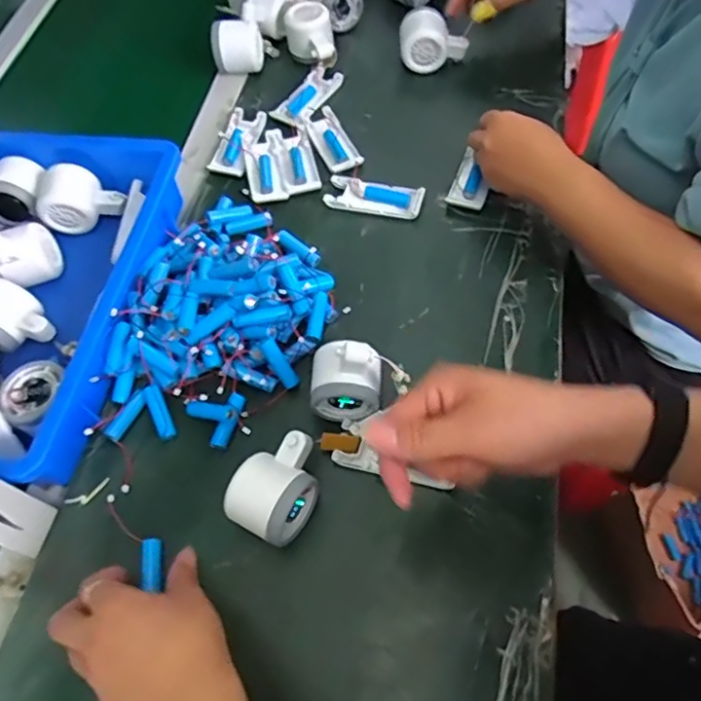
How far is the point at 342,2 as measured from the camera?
0.82 meters

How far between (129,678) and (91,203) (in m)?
0.48

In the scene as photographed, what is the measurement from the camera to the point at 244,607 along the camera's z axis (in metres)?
0.47

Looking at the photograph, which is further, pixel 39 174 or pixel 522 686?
pixel 39 174

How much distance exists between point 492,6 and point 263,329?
49.2cm

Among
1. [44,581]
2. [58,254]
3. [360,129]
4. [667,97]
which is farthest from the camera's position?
[360,129]

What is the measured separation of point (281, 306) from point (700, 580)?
3.515 ft

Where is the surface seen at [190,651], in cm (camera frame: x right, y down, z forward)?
(-9.4, 17.8, 35.4)

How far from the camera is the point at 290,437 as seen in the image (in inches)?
18.46

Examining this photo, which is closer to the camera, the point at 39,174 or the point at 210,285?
the point at 210,285

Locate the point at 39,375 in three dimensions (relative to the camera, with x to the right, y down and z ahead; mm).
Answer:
(-264, 21, 521)

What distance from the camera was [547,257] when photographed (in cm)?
60.0

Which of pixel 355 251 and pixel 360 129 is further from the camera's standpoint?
pixel 360 129

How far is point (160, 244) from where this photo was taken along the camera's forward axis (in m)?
0.61

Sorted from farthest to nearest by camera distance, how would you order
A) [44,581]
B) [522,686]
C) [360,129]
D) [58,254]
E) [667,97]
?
[360,129] → [58,254] → [667,97] → [44,581] → [522,686]

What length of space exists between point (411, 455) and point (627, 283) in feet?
1.05

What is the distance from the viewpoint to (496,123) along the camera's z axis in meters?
0.59

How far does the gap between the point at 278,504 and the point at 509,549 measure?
190mm

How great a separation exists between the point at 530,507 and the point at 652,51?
17.80 inches

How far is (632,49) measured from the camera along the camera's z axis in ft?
2.05

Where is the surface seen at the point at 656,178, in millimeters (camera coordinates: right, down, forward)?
(296, -166, 565)

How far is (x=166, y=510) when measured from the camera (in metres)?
0.50

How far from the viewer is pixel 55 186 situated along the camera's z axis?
2.145 feet
